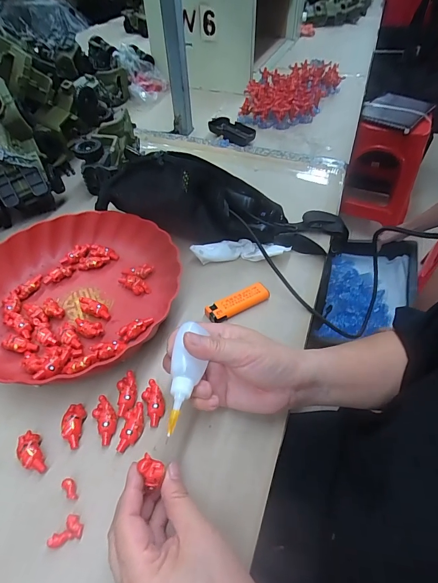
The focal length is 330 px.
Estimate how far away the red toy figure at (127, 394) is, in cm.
32.3
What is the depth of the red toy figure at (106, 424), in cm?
30.6
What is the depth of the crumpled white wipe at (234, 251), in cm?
45.0
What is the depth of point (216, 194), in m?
0.409
